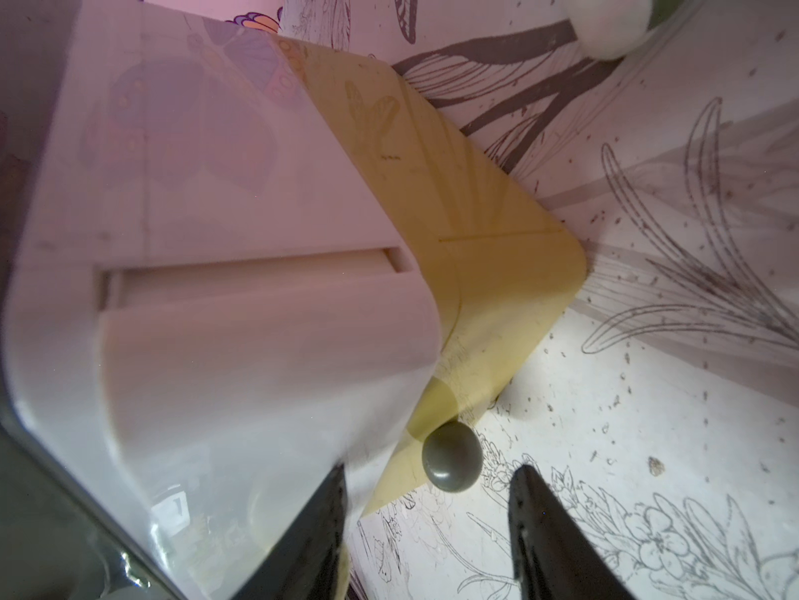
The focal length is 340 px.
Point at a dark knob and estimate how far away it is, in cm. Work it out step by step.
Position in the image: (451, 456)
Opposite edges: (425, 472), (480, 443)
Size in pixels = √((480 - 425)² + (472 - 443)²) = 62 px
True size ≈ 2.8 cm
Depth = focal length × true size / size in pixels = 340 × 2.8 / 62 = 15.4 cm
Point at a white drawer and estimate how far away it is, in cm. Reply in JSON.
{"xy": [219, 337], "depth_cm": 5.9}
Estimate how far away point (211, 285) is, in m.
0.06
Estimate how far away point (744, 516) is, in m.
0.10
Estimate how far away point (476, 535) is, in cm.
21.4
